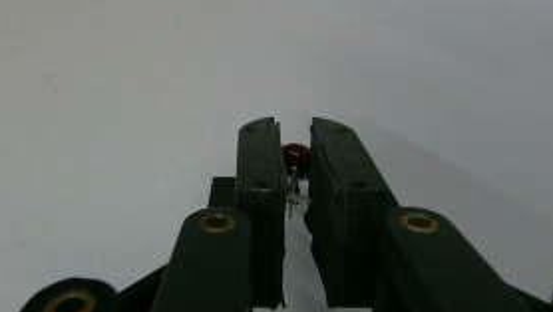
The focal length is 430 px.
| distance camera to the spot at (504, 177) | 125 mm |
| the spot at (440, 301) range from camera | 56 mm |
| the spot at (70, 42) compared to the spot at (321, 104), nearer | The spot at (321, 104) |
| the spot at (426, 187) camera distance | 126 mm |
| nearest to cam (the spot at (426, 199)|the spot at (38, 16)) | The spot at (426, 199) |
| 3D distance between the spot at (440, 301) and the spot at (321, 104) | 91 mm |
